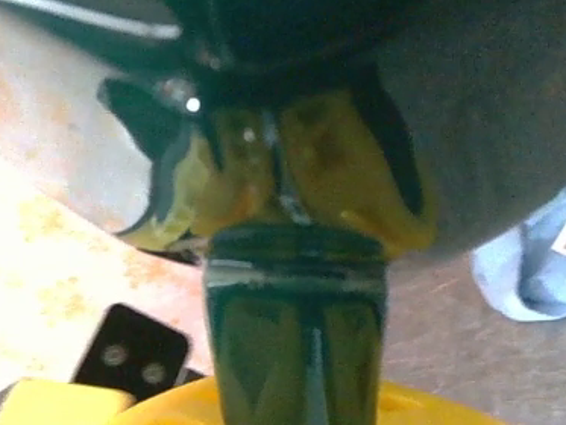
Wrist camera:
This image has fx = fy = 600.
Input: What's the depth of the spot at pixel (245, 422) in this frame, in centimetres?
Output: 6.6
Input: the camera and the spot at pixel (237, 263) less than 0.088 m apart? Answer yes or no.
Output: yes
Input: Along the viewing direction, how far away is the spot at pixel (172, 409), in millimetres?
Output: 78
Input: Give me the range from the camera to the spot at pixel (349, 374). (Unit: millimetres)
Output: 64
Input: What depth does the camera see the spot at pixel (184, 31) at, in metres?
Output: 0.050
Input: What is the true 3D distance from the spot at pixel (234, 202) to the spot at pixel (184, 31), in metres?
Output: 0.019
